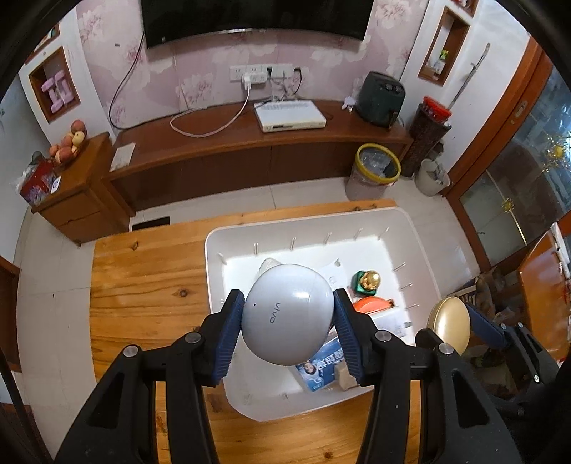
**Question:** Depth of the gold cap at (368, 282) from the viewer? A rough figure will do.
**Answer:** 31 cm

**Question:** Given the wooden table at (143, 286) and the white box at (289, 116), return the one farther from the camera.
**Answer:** the white box

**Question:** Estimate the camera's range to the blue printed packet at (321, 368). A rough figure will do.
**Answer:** 25 cm

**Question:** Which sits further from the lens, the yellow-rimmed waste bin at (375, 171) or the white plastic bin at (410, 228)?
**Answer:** the yellow-rimmed waste bin

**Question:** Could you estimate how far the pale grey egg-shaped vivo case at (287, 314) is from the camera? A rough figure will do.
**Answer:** 10 cm

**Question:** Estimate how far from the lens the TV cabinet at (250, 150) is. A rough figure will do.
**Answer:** 96 cm

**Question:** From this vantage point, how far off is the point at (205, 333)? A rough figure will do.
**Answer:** 8 cm

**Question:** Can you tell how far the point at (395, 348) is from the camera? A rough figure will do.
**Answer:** 7 cm

